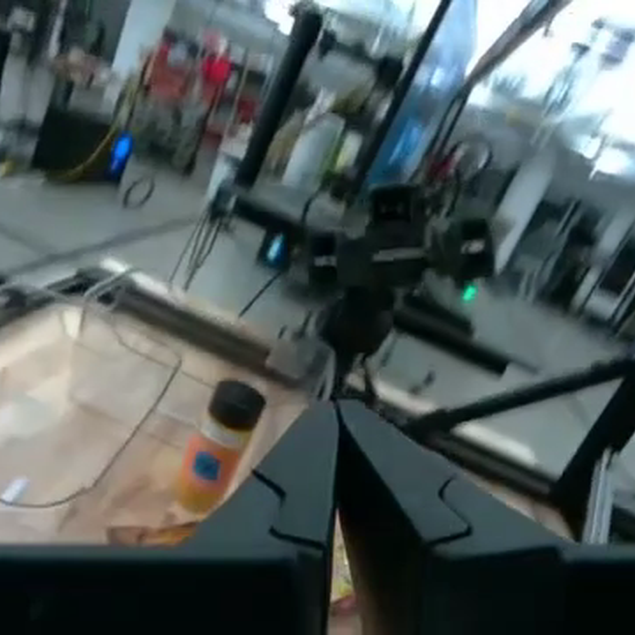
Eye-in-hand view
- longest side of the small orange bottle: 0.12 m
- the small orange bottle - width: 0.04 m
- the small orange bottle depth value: 0.46 m
